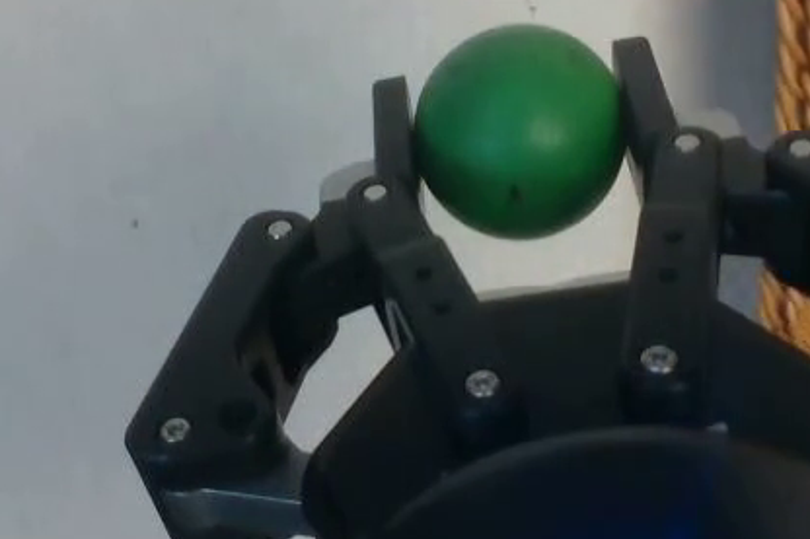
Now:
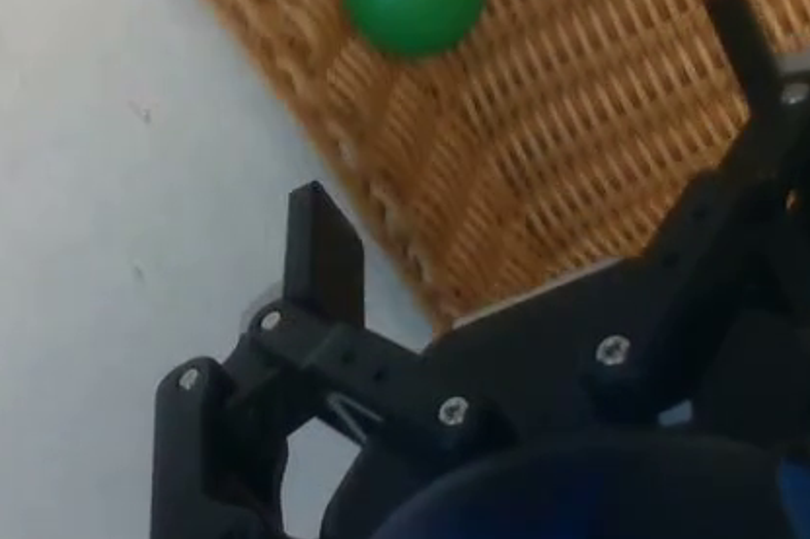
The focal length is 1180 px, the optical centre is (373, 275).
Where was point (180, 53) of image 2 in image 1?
out of view
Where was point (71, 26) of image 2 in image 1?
out of view
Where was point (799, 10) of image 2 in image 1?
out of view
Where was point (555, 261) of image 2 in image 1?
out of view
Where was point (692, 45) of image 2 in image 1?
out of view
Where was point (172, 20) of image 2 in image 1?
out of view
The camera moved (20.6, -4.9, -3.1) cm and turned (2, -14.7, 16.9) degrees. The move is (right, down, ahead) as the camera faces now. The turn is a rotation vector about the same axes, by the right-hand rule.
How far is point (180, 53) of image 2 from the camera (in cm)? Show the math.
Same point in image 1: out of view, so can't triangulate
Depth ≈ 39.8 cm
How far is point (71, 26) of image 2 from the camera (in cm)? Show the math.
Same point in image 1: out of view, so can't triangulate
Depth ≈ 39.5 cm
